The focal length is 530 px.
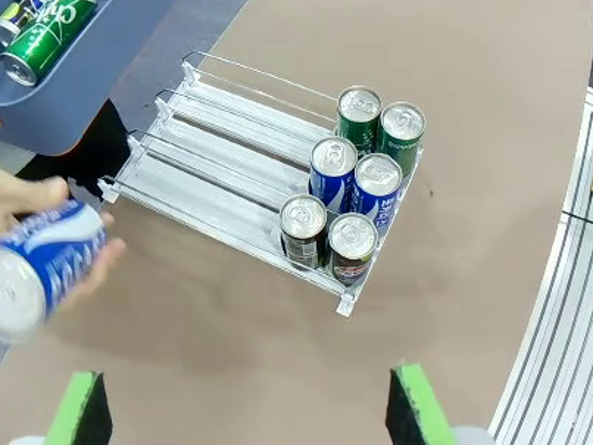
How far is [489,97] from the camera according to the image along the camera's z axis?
2.527ft

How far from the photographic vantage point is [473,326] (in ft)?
2.09

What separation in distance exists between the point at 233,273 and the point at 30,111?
0.33 metres

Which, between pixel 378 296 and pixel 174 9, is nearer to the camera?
pixel 378 296

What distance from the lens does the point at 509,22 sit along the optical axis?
83.2cm

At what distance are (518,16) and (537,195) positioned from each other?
35.3cm

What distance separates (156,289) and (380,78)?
452 mm

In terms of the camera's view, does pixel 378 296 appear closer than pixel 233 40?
Yes

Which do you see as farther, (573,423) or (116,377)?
(573,423)

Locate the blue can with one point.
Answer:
(34,276)

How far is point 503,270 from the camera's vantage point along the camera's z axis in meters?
0.66

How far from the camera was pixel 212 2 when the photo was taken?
209.1 centimetres

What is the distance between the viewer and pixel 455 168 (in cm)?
72.3

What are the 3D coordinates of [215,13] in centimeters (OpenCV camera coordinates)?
(-32.5, -86.4, 206.2)

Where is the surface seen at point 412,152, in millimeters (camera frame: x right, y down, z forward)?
(138, -82, 613)

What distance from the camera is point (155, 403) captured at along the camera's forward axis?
1.991ft

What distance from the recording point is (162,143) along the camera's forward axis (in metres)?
0.74

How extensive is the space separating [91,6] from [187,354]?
1.418 ft
